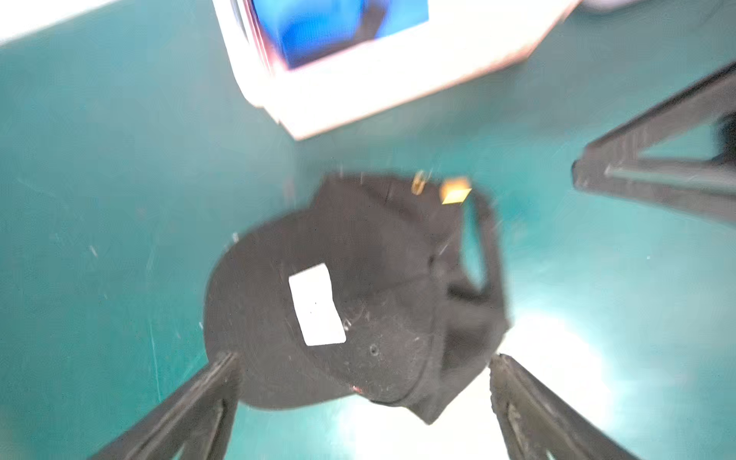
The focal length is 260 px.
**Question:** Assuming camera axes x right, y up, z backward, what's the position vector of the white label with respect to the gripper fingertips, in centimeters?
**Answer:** (-4.0, 0.7, -9.7)

